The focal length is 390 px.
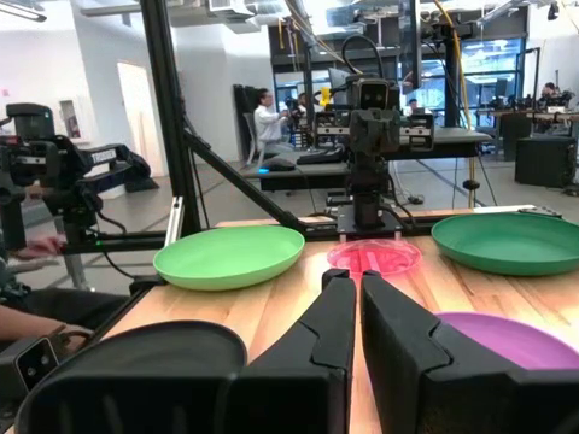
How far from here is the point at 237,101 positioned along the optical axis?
5.464 m

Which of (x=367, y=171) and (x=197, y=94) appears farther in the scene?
(x=197, y=94)

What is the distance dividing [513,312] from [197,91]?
18.748ft

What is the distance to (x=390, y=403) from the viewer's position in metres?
0.075

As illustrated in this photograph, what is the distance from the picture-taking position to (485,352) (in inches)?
2.40

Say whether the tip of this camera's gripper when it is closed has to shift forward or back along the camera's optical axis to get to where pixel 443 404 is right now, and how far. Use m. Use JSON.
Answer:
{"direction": "back", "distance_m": 0.056}

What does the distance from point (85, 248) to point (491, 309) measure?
0.780 metres

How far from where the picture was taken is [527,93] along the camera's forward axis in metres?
4.919

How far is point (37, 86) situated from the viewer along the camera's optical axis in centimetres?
497.2

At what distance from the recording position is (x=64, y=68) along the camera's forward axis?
5097 mm

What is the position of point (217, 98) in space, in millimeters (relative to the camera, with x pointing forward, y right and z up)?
(5609, -990, 1665)

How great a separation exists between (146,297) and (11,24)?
5649mm

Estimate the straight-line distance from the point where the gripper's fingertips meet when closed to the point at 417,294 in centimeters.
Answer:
45.0

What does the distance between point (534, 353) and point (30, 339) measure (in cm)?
49.8

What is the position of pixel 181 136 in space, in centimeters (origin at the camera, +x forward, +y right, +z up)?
(76.4, -20.2, 15.2)

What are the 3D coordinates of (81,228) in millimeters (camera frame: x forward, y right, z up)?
(840, -424, -24)

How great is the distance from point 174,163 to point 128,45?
5.835 meters

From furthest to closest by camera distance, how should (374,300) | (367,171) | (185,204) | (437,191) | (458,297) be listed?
(437,191) → (185,204) → (367,171) → (458,297) → (374,300)

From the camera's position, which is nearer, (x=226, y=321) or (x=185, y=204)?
(x=226, y=321)

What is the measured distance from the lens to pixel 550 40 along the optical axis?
4718 mm

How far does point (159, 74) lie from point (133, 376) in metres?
0.783

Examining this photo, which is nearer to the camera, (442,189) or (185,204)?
(185,204)

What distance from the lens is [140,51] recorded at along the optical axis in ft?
19.468

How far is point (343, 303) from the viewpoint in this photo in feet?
0.276

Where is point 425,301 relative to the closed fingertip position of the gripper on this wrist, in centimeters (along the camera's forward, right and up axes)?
(39.3, 15.9, -9.3)

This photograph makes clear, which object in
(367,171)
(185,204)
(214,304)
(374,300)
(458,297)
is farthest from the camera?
(185,204)

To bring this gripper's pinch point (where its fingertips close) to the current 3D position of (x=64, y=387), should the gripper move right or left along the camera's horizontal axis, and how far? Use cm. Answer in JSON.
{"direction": "left", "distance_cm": 4.1}
